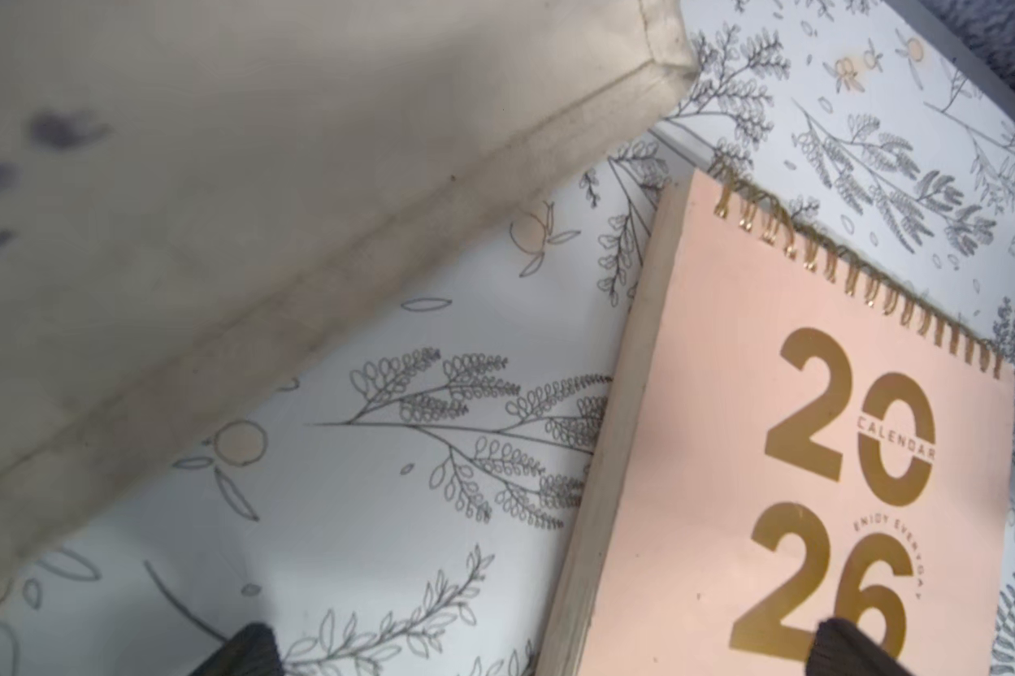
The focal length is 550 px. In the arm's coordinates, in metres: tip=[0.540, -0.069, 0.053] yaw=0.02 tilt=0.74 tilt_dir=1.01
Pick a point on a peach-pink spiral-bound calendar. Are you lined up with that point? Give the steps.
Peach-pink spiral-bound calendar: pixel (799, 487)
Spot straight below the gripper: (480, 593)
Gap right in the image: about 0.083 m
Gap up in the image: about 0.018 m
Image right, in the arm's axes = (cos(yaw), sin(yaw)) = (cos(0.02), sin(0.02)) = (1.000, 0.020)
Image up, in the arm's axes = (-sin(yaw), cos(yaw)) = (-0.020, 1.000)
Move = gap right * image right + gap up * image up = 0.083 * (1.000, 0.020) + 0.018 * (-0.020, 1.000) = (0.083, 0.020) m
Target = tip + move = (0.540, -0.069) + (0.083, 0.020) = (0.623, -0.049) m
Length of the move = sqrt(0.083^2 + 0.020^2) = 0.085 m
Lined up (within 0.02 m)? 0.085 >= 0.02, so no
